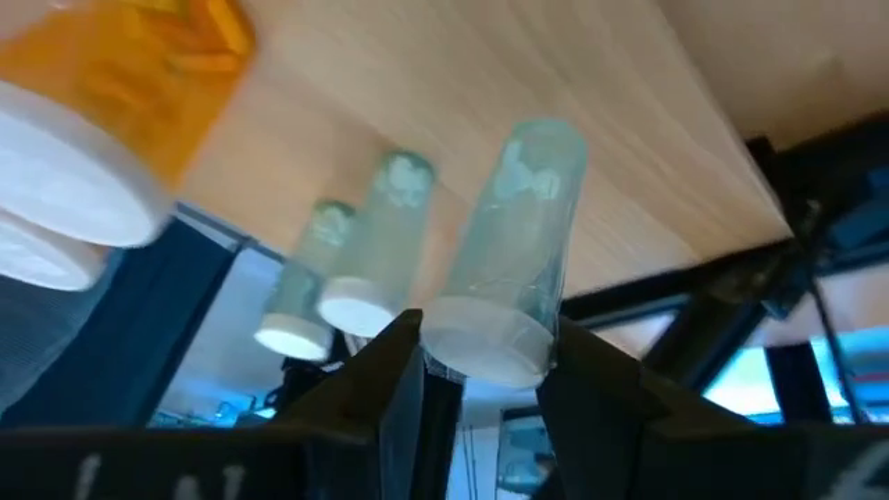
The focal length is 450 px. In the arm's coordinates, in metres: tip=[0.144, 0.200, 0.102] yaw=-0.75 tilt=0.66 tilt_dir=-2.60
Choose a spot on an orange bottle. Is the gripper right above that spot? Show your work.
Orange bottle: pixel (139, 96)
Going straight down, the gripper lands at: (522, 128)
Gap right in the picture ≈ -0.089 m
Gap up in the picture ≈ 0.034 m
Picture right, in the arm's axes = (cos(yaw), sin(yaw)) = (cos(-0.75), sin(-0.75)) = (0.732, -0.682)
Picture up, in the arm's axes = (-sin(yaw), cos(yaw)) = (0.682, 0.732)
Move = gap right · picture right + gap up · picture up = -0.089 · (0.732, -0.682) + 0.034 · (0.682, 0.732) = (-0.042, 0.086) m
Target = tip + move = (0.144, 0.200) + (-0.042, 0.086) = (0.102, 0.286) m
Length of the move = √((-0.042)² + 0.086²) = 0.096 m
Lined up (within 0.02 m)? 0.096 ≥ 0.02, so no
